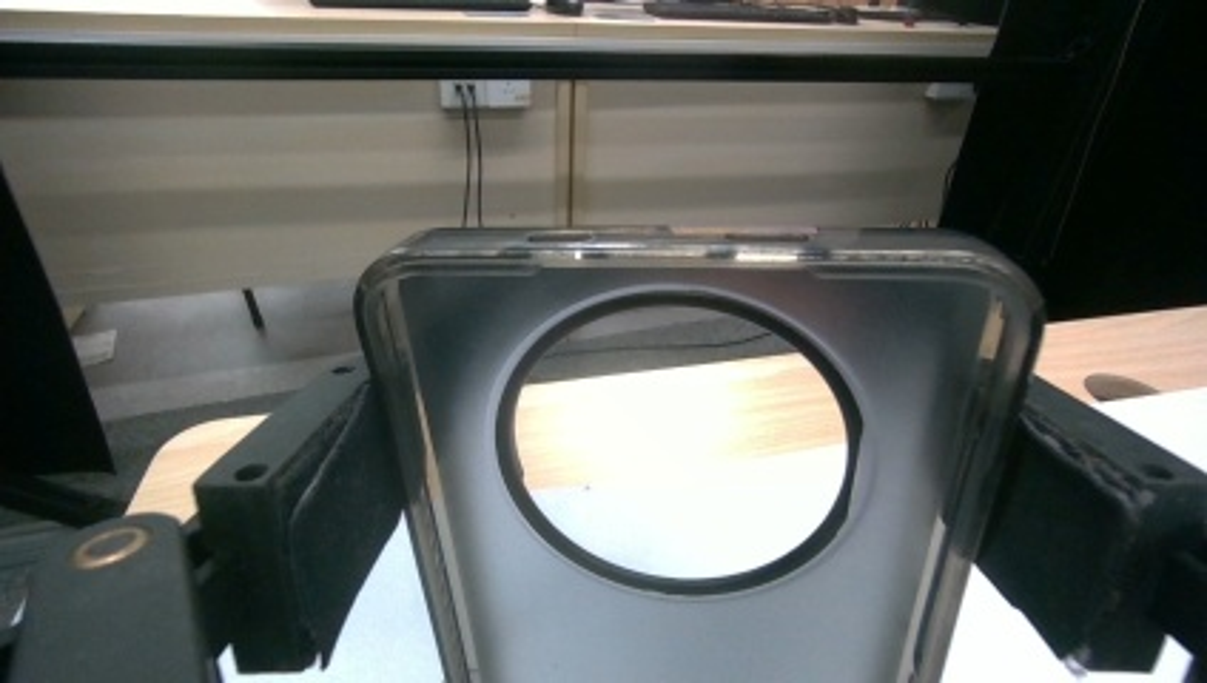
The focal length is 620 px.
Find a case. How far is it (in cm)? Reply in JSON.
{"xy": [906, 308], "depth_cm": 6.8}
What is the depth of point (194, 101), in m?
1.050
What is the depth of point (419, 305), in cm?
7.2
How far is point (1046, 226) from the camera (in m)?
1.281
